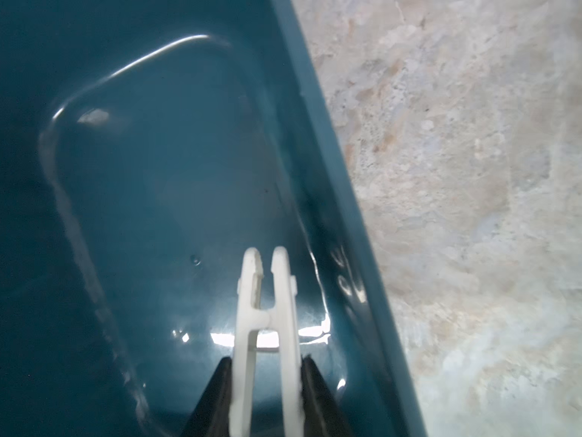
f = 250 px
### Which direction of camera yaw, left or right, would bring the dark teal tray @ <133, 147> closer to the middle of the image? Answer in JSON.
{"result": "left"}

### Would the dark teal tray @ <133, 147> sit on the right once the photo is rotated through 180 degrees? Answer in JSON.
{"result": "yes"}

